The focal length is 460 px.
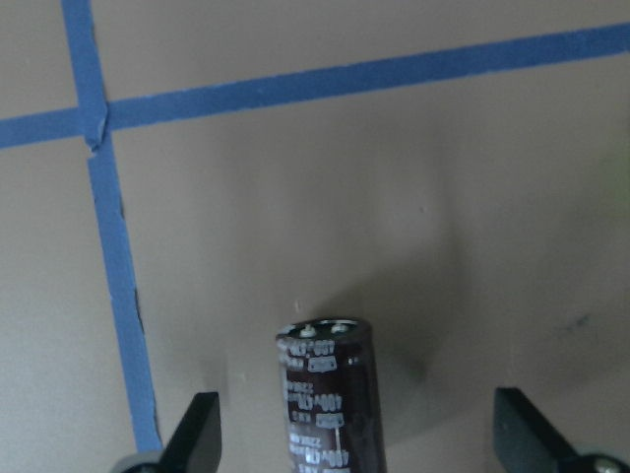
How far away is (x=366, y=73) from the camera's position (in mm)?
151

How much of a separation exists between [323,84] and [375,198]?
0.042 m

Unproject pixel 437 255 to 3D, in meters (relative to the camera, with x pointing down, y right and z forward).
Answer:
(0.007, 0.040, 0.154)

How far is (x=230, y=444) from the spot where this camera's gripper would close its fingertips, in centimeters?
4.6

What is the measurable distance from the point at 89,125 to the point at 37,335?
0.252 ft

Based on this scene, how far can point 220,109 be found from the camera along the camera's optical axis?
0.154 m

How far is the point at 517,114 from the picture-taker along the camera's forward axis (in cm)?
15.0

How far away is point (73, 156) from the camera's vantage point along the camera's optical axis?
0.516ft

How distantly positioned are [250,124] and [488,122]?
7.9 cm

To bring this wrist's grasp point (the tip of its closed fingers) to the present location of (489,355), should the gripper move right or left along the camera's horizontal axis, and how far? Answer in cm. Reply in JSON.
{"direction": "right", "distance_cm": 4.6}

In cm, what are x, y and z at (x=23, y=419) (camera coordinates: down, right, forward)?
(6.7, -10.8, 16.5)

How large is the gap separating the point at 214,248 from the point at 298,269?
0.030 meters

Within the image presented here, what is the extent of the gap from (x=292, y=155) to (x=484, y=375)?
10.0 centimetres

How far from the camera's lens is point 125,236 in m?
0.159

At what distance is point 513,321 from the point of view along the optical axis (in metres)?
0.155

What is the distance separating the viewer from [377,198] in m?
0.154

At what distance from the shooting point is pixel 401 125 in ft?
0.498

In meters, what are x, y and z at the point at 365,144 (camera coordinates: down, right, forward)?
(-0.031, 0.016, 0.153)

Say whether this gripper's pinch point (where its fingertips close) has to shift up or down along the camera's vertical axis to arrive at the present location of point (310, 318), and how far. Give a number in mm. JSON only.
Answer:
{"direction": "up", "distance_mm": 30}

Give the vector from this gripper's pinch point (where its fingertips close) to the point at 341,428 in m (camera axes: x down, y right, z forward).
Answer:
(-0.005, -0.006, -0.033)

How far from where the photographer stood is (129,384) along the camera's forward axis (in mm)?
162

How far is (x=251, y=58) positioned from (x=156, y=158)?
0.047m
